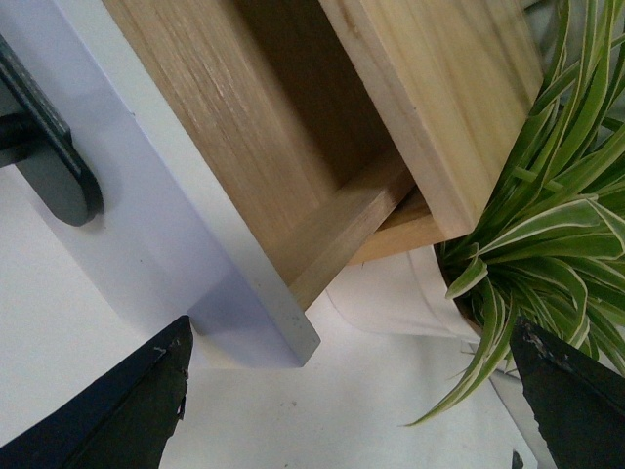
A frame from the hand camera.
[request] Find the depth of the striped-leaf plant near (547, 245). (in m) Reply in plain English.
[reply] The photo places the striped-leaf plant near (547, 245) at a depth of 0.24 m.
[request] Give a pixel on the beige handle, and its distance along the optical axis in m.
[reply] No beige handle in view, so I can't say.
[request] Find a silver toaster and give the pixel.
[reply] I don't see any silver toaster in this image.
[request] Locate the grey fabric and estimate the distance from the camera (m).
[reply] I'd need a view that shows the grey fabric, and this one doesn't.
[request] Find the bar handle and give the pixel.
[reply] (49, 166)
